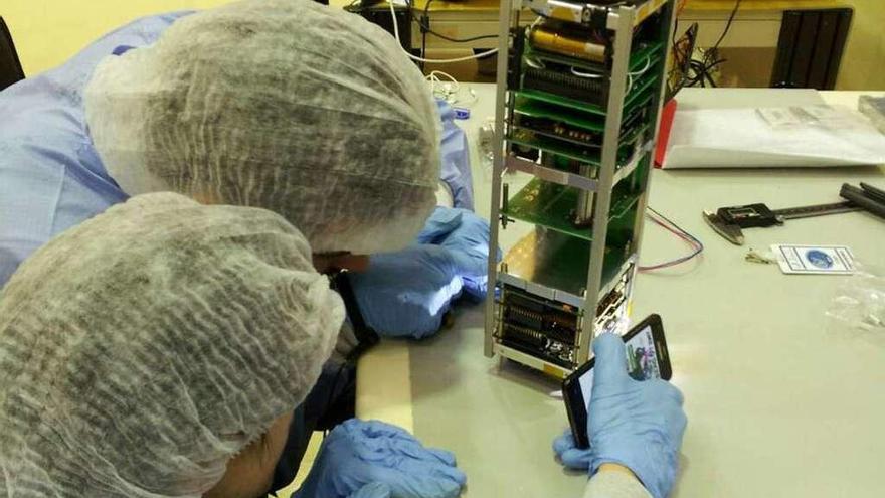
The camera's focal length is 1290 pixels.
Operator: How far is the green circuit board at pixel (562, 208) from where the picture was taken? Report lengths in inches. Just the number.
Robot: 42.6
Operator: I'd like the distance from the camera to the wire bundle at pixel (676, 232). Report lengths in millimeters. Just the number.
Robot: 1308
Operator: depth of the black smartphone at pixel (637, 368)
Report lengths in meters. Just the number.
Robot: 1.079
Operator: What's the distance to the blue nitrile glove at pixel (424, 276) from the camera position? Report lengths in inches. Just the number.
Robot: 46.3
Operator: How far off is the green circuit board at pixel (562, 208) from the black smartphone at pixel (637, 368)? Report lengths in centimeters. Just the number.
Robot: 14.8
